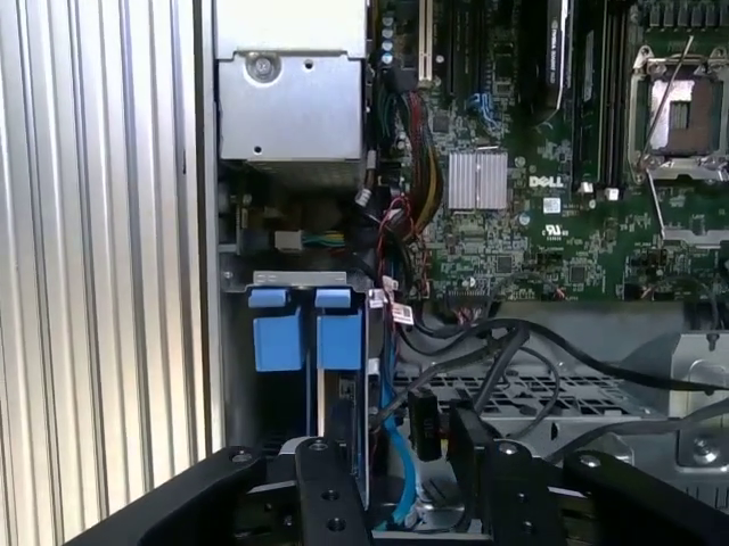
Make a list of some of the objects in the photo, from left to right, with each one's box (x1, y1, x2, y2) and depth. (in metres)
1. black cable: [354, 206, 415, 293]; 0.272 m
2. black cable: [370, 348, 489, 430]; 0.353 m
3. blue cable: [377, 339, 416, 530]; 0.219 m
4. black cable connector: [384, 66, 418, 96]; 0.270 m
5. black cable: [398, 324, 465, 357]; 0.356 m
6. black cable: [412, 303, 473, 339]; 0.346 m
7. green motherboard: [420, 0, 729, 300]; 0.328 m
8. silver heatsink: [448, 150, 508, 210]; 0.336 m
9. blue cable: [467, 93, 498, 129]; 0.327 m
10. black cable: [508, 347, 562, 440]; 0.277 m
11. black cable: [544, 398, 729, 464]; 0.239 m
12. CPU socket: [628, 47, 729, 183]; 0.336 m

